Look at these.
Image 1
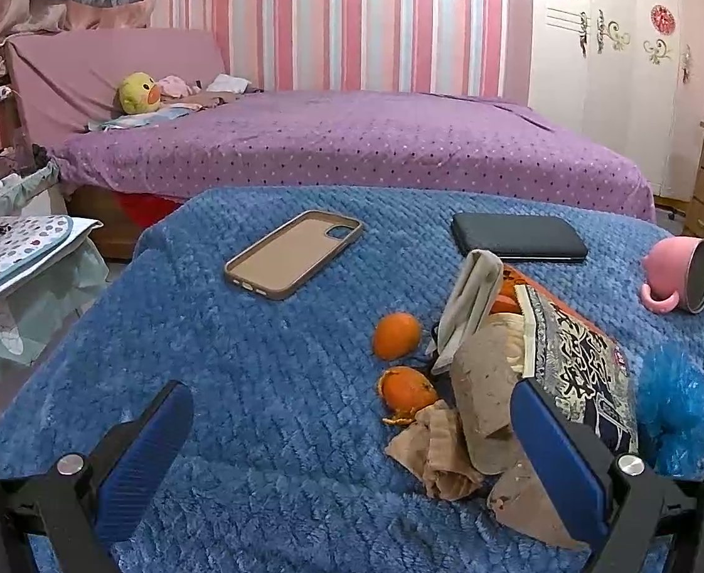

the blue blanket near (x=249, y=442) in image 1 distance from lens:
20cm
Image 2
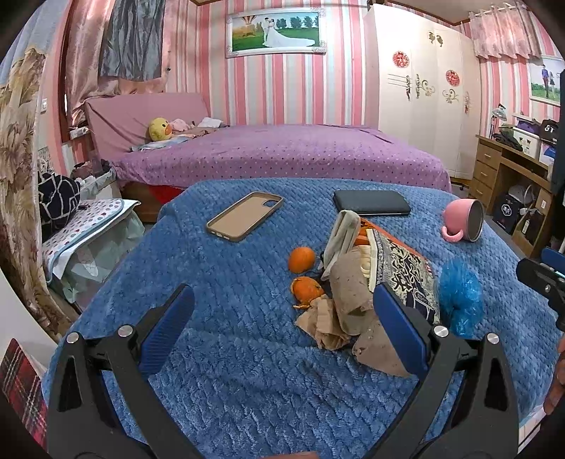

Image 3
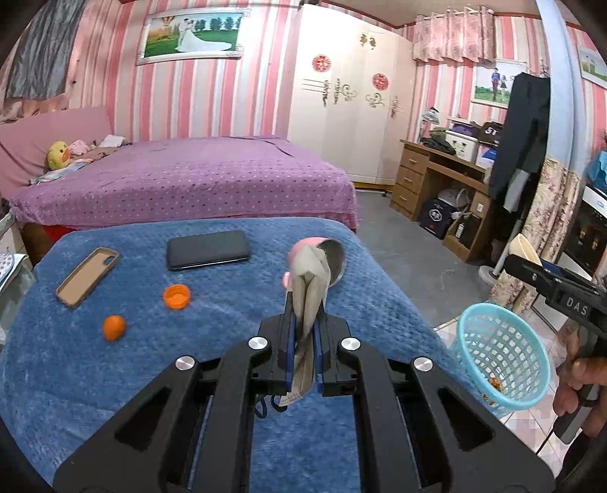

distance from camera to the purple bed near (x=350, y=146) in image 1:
99cm
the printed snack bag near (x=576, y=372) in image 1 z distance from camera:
18cm
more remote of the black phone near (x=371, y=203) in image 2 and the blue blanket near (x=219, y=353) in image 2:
the black phone
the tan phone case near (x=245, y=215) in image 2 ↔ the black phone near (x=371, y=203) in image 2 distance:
24cm
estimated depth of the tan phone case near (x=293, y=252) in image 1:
37cm
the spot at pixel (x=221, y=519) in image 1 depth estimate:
16cm
